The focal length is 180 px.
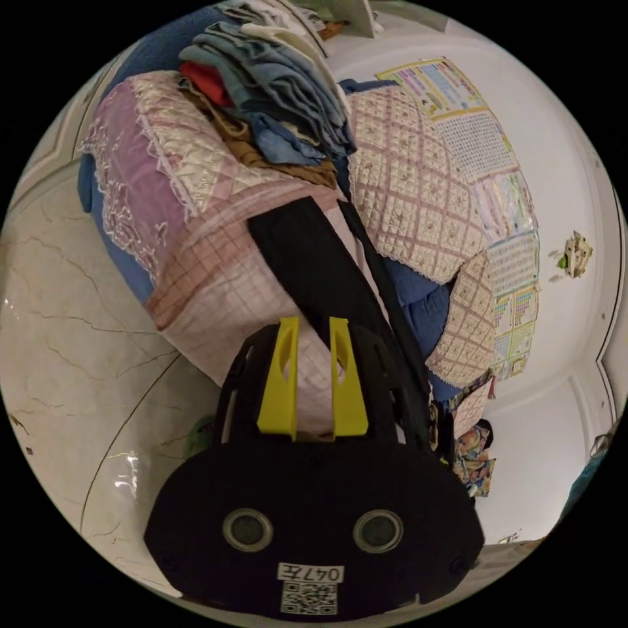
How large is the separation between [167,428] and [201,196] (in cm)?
122.4

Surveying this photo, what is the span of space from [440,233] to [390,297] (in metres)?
0.74

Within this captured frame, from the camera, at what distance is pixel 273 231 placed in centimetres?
37.6

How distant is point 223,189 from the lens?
0.32 meters

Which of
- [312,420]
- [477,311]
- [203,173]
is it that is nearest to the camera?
[203,173]

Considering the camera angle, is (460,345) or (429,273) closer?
(429,273)

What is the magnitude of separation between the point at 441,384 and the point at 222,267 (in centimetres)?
242.5

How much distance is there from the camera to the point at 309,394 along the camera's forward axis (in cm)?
49.9

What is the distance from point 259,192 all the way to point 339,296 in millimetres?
353

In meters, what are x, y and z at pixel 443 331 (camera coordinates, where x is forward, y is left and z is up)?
(1.540, -1.241, -0.110)

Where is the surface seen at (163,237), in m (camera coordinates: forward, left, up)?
(0.304, 0.342, 0.186)

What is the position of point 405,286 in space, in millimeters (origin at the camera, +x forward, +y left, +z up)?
(1399, -733, 277)

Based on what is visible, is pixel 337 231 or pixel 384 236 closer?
pixel 337 231

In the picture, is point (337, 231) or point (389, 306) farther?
point (389, 306)

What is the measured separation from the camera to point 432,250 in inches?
47.73

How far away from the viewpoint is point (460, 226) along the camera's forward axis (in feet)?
3.66

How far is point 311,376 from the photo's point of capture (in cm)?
46.6

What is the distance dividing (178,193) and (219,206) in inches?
4.04

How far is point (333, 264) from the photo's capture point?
544 millimetres

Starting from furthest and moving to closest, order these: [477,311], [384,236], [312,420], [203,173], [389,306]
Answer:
[477,311]
[384,236]
[389,306]
[312,420]
[203,173]

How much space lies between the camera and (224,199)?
0.32 metres

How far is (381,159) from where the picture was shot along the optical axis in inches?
35.65

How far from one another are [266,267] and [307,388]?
1.073ft
